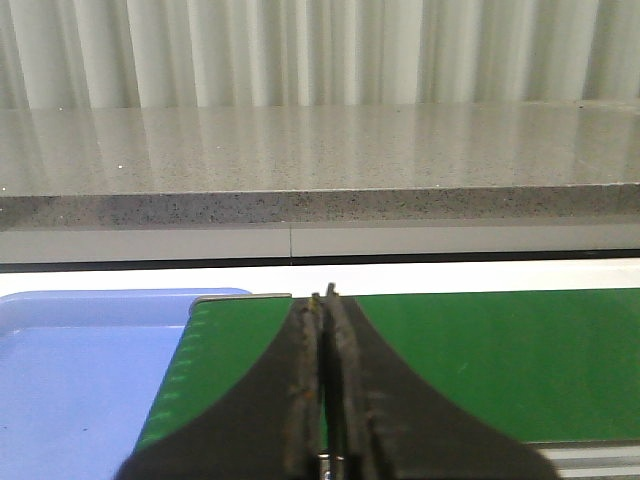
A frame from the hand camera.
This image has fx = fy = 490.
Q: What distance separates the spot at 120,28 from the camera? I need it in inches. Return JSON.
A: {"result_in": 40.5}
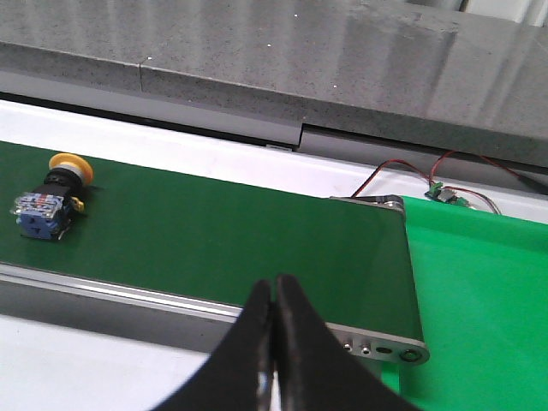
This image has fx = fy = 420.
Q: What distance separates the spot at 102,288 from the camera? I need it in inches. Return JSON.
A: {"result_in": 12.5}
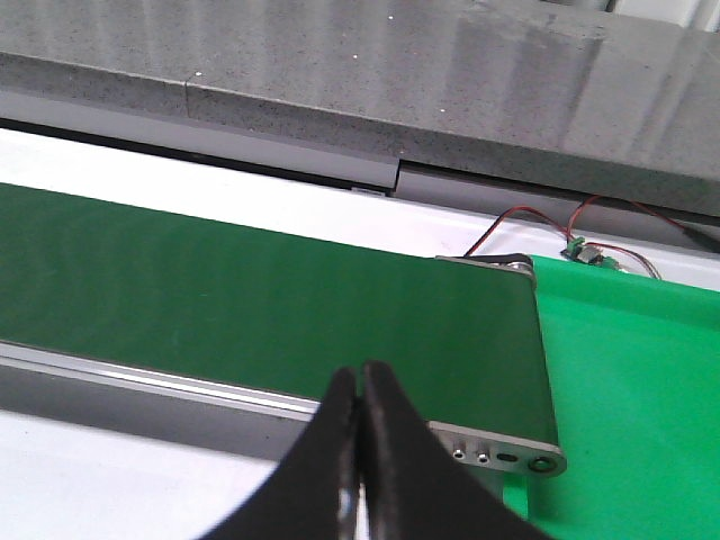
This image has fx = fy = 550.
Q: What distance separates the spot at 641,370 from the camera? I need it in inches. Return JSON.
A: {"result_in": 17.6}
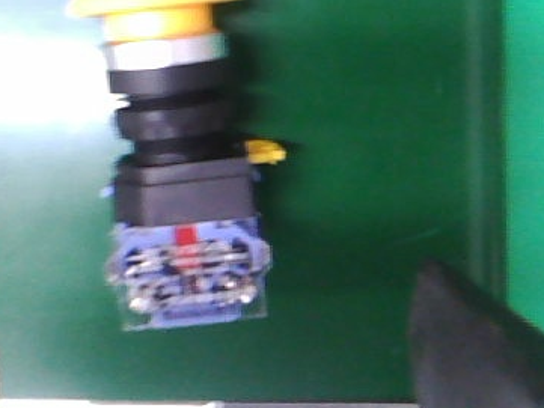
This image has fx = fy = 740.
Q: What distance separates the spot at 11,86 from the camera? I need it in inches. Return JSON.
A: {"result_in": 7.0}
